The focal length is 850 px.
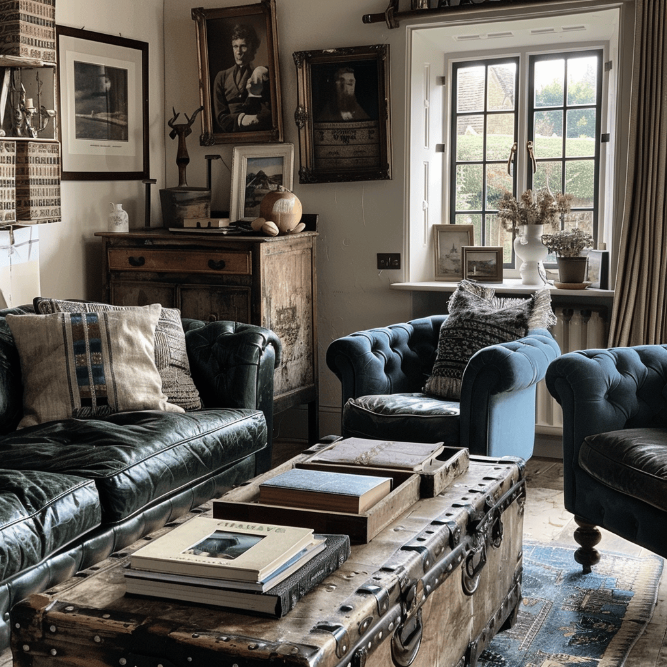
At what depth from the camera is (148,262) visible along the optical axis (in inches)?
167

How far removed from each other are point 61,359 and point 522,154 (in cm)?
277

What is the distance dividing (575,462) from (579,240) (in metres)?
1.69

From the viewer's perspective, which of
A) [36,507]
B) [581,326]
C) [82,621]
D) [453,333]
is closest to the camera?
[82,621]

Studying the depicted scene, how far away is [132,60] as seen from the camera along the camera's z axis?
15.1 ft

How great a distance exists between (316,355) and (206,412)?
4.96 feet

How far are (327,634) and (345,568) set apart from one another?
28 centimetres

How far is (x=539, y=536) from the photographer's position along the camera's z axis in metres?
3.22

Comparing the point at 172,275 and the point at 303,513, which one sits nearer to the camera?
the point at 303,513

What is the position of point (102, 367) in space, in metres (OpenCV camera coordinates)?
(-0.81, 0.12, 2.98)

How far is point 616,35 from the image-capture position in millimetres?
4180

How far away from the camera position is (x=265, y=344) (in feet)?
11.1

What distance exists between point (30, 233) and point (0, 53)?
81 cm

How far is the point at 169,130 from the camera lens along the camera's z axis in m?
4.90

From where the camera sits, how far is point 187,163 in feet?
15.7

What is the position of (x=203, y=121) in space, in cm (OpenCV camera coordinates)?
(-73, -119, 475)

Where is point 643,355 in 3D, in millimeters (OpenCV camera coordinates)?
(1073, 78, 2926)

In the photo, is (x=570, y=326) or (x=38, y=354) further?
(x=570, y=326)

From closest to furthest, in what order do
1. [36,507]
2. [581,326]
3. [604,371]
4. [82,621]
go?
[82,621] < [36,507] < [604,371] < [581,326]

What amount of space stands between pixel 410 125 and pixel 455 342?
4.67ft

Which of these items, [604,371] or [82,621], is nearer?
[82,621]

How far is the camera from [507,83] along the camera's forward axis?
4.59m

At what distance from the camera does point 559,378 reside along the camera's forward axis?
2.76m
